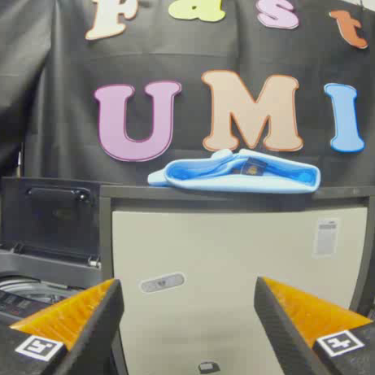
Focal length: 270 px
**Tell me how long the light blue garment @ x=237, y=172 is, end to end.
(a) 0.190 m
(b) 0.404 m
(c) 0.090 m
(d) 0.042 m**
(a)

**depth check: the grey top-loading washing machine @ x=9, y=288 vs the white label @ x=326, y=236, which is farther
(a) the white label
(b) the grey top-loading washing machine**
(b)

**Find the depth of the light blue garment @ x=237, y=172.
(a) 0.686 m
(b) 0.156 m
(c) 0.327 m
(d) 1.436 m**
(c)

